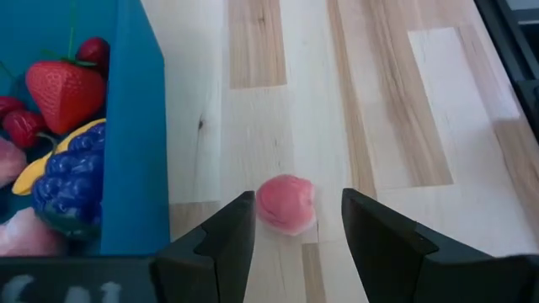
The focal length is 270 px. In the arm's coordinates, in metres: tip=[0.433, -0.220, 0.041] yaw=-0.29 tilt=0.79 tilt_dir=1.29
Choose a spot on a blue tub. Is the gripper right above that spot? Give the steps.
Blue tub: at (136, 126)
Spot straight below the gripper: (294, 213)
Offset right in the image ~ -0.069 m
Offset up in the image ~ 0.034 m
Image right, in the arm's axes = (cos(yaw), sin(yaw)) = (cos(-0.29), sin(-0.29)) = (0.958, -0.286)
Image up, in the arm's axes = (-sin(yaw), cos(yaw)) = (0.286, 0.958)
Move = offset right * image right + offset up * image up = -0.069 * (0.958, -0.286) + 0.034 * (0.286, 0.958) = (-0.056, 0.052) m
Target = tip + move = (0.433, -0.220) + (-0.056, 0.052) = (0.377, -0.168) m
Distance to move = sqrt((-0.056)**2 + 0.052**2) = 0.076 m
Lined up (within 0.02 m)? 0.076 >= 0.02, so no
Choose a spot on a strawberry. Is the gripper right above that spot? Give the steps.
Strawberry: at (63, 91)
Spot straight below the gripper: (294, 213)
Offset right in the image ~ -0.124 m
Offset up in the image ~ 0.065 m
Image right, in the arm's axes = (cos(yaw), sin(yaw)) = (cos(-0.29), sin(-0.29)) = (0.958, -0.286)
Image up, in the arm's axes = (-sin(yaw), cos(yaw)) = (0.286, 0.958)
Move = offset right * image right + offset up * image up = -0.124 * (0.958, -0.286) + 0.065 * (0.286, 0.958) = (-0.100, 0.098) m
Target = tip + move = (0.433, -0.220) + (-0.100, 0.098) = (0.333, -0.122) m
Distance to move = sqrt((-0.100)**2 + 0.098**2) = 0.140 m
Lined up (within 0.02 m)? 0.140 >= 0.02, so no
